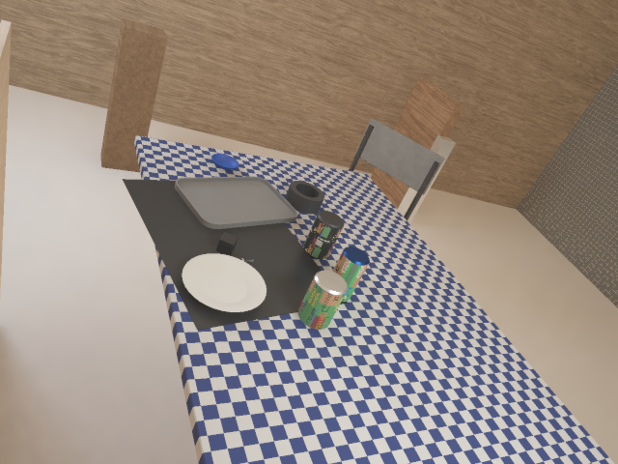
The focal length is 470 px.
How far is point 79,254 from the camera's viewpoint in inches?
82.13

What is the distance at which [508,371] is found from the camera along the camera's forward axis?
1139mm

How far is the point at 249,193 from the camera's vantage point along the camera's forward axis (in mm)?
1379

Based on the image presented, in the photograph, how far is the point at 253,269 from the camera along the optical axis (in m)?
1.07

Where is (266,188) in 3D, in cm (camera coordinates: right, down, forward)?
(-13.1, -13.4, 144.5)

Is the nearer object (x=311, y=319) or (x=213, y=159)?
(x=311, y=319)

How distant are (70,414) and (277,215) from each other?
93.1 centimetres

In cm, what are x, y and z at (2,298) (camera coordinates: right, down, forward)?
(-114.1, 24.6, 176.1)

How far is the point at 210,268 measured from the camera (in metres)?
1.04

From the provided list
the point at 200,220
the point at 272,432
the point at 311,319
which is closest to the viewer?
the point at 272,432

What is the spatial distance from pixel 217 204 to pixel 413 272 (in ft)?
1.93

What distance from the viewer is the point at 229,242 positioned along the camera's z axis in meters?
1.09

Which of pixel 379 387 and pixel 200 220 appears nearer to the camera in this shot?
pixel 379 387

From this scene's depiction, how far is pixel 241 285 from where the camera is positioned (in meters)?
1.03

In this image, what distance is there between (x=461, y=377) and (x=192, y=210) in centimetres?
75.4

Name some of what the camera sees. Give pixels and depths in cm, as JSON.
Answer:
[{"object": "tray", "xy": [235, 201], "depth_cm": 131.3}, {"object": "plate", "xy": [224, 282], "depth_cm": 101.9}, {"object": "can", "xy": [323, 235], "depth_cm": 119.2}]

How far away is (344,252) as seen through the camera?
3.520 ft

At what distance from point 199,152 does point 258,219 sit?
1.203 ft
